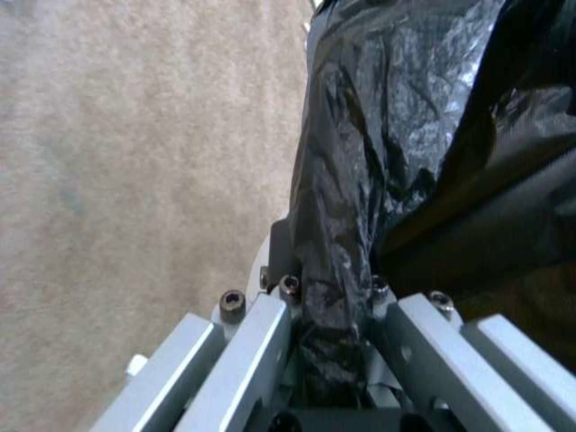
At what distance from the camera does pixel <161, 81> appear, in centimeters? The depth is 45.5cm.
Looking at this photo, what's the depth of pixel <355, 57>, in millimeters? Pixel <355, 57> sits about 110mm away.
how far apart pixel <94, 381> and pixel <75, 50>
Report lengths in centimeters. My estimate is 31.2cm.
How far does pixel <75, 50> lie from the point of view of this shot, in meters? That's 0.378m.
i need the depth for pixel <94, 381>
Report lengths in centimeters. Roughly 32.1cm from the viewpoint.
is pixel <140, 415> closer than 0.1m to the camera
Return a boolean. True
